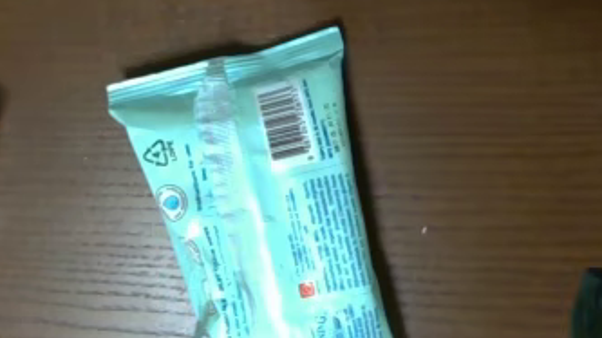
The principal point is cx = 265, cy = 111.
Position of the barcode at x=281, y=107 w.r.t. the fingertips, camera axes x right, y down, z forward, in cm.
(0.5, -3.6, 10.6)
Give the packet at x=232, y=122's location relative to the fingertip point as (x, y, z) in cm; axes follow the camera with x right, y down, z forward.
(-1.1, -3.1, 10.5)
